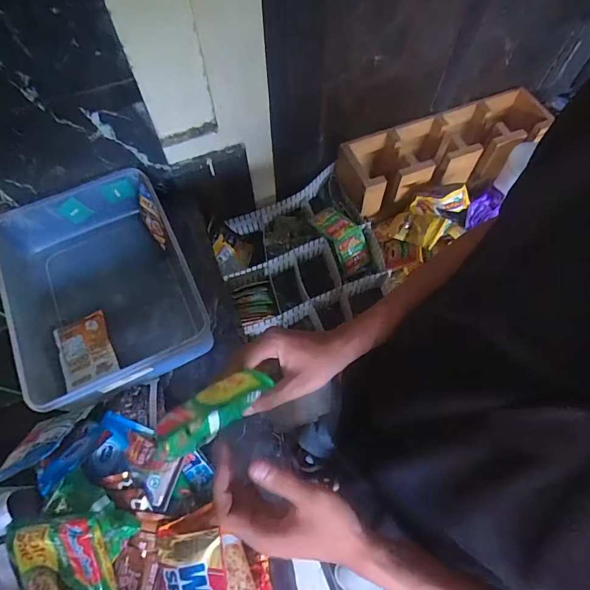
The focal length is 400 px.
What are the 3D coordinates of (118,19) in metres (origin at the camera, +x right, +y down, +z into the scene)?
(-0.220, -0.344, 0.499)

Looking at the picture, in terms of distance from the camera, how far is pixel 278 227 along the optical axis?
0.878 metres

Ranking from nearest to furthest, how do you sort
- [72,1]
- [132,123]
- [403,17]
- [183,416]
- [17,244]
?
[183,416] < [72,1] < [132,123] < [17,244] < [403,17]

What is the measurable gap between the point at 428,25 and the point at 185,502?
3.212ft

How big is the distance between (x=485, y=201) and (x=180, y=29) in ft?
2.196

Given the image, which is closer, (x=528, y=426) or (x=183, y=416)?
(x=528, y=426)

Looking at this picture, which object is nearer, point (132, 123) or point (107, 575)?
point (107, 575)

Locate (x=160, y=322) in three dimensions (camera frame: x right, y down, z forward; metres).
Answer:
(-0.211, 0.042, 0.625)

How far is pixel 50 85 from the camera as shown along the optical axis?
0.528m

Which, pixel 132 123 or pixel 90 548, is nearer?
pixel 90 548

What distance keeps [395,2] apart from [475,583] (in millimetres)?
891

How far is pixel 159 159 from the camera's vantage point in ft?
2.214

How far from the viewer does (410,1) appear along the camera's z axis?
75.1cm

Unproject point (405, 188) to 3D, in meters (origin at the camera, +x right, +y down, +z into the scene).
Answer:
(0.233, -0.226, 0.843)

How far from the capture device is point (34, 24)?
1.532ft

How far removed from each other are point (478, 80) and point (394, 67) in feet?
0.849

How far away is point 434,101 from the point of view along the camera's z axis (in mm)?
1036

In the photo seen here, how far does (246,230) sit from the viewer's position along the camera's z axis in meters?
0.888

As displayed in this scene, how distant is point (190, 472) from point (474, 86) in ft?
3.616

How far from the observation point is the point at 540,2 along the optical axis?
3.022ft

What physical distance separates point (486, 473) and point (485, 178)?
812mm

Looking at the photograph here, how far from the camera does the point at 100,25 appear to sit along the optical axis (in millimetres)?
495

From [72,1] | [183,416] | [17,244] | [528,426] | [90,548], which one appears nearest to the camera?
[528,426]
